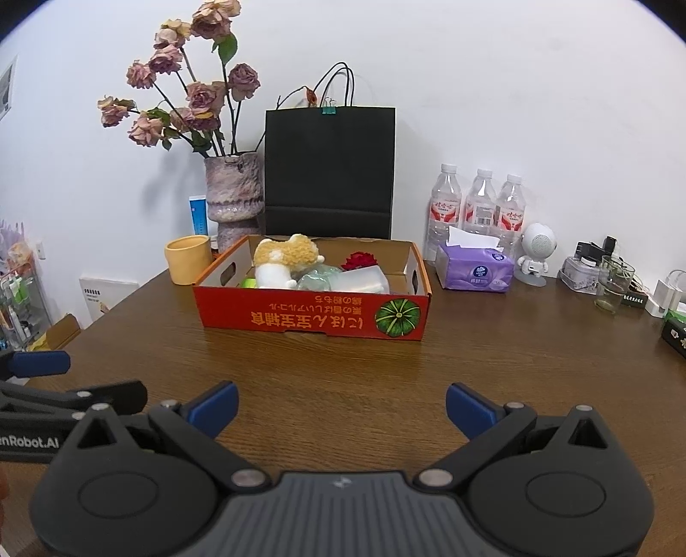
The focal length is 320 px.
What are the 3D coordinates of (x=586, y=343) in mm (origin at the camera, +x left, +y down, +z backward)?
(-415, 58, -426)

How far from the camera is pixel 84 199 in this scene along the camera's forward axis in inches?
33.12

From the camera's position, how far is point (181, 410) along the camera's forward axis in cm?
9.1

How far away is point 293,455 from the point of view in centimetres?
27.4

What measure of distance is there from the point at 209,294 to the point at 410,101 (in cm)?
55.5

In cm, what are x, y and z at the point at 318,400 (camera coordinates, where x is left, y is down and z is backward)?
(2.7, 9.9, -33.8)

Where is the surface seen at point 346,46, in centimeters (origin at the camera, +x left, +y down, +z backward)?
(-0.6, -57.6, -52.2)

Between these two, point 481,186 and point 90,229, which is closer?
point 481,186

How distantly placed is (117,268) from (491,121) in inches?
49.16

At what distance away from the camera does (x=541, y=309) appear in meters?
0.521

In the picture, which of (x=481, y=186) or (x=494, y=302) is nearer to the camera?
(x=494, y=302)

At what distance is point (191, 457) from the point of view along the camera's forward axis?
0.060 m

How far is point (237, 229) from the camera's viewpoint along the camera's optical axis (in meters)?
0.673

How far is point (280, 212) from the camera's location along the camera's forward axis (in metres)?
0.620

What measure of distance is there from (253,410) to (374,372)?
0.150 meters

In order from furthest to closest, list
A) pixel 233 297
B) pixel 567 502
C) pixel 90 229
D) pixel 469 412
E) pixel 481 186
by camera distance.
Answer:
pixel 90 229, pixel 481 186, pixel 233 297, pixel 469 412, pixel 567 502

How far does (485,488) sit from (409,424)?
0.899 feet

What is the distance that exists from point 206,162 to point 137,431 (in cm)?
67.3

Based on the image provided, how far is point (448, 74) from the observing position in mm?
515

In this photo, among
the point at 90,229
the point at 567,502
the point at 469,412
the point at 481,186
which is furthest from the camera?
the point at 90,229

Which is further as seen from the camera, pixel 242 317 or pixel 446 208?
pixel 446 208

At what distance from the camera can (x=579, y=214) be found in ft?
1.928

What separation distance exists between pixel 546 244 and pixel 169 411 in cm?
71.8
